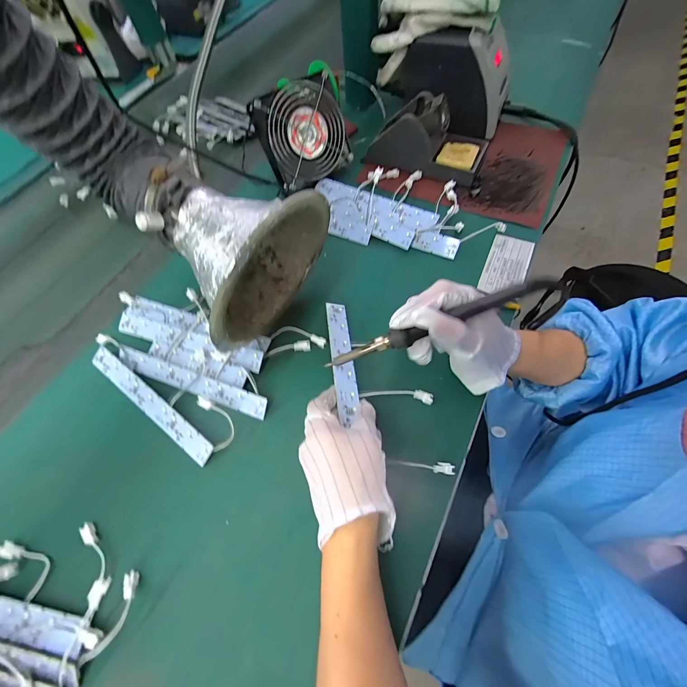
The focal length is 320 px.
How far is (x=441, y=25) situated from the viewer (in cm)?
44.0

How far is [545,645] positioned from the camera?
23.1 cm

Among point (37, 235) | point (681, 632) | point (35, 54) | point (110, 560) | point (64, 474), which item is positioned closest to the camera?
point (681, 632)

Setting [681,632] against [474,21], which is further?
[474,21]

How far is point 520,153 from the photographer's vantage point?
50.7 centimetres

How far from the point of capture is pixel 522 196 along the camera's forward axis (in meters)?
0.463

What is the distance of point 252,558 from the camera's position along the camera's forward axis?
0.287 meters

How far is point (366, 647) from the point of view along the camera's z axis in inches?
8.08

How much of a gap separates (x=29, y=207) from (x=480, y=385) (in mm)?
741

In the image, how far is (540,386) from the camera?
364 millimetres

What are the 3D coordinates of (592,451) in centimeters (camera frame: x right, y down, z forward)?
(21.2, 9.2, 26.9)

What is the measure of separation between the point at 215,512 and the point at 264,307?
22.2cm

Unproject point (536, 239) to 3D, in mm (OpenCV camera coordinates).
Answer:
(257, -139, 422)

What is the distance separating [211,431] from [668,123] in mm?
2485

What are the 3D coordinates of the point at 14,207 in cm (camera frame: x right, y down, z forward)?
(-54.9, -22.6, 52.8)

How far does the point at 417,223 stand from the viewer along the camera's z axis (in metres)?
0.438

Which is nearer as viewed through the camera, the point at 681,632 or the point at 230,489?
the point at 681,632

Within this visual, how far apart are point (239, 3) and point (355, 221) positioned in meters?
0.928

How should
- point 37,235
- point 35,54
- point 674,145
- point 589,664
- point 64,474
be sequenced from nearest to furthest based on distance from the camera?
point 589,664
point 35,54
point 64,474
point 37,235
point 674,145

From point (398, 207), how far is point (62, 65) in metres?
0.364

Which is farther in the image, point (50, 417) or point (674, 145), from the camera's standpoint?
point (674, 145)

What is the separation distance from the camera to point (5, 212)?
1.727 ft

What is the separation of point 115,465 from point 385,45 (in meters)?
0.662
